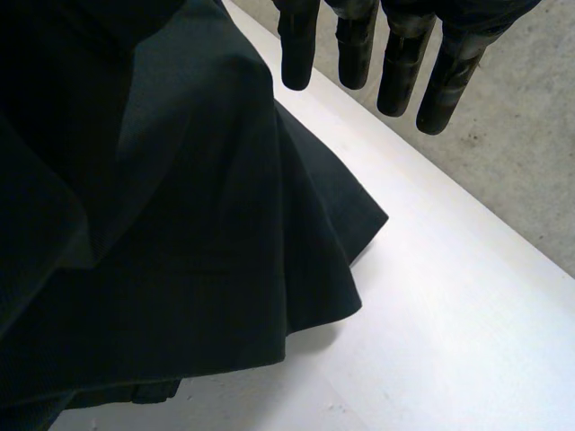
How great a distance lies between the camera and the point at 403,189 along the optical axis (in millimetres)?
511

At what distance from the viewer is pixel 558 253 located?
56.7 centimetres

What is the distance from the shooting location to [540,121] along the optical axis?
1.781 feet

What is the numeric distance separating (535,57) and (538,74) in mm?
24

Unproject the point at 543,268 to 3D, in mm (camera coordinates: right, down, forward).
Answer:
(402, 86, 544)

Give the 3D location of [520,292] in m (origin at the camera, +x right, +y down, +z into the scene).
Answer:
(0.322, 0.109, 0.479)

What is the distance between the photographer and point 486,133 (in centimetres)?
58.9

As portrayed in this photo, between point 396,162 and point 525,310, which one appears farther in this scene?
point 396,162

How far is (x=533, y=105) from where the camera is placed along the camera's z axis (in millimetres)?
544

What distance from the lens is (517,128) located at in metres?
0.56

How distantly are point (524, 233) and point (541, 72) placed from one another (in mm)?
255

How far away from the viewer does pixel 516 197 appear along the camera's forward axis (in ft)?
1.92

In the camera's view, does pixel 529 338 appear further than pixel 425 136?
No

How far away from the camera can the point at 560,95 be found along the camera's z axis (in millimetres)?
522

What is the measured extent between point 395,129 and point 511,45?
0.22 m

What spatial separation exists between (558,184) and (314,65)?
0.49 m

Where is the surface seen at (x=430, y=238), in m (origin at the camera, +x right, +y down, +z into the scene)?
(0.190, 0.034, 0.459)

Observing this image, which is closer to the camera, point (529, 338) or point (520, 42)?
point (529, 338)

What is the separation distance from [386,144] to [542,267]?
309mm

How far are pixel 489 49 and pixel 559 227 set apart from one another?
1.002 feet

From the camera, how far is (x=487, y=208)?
1.996 feet
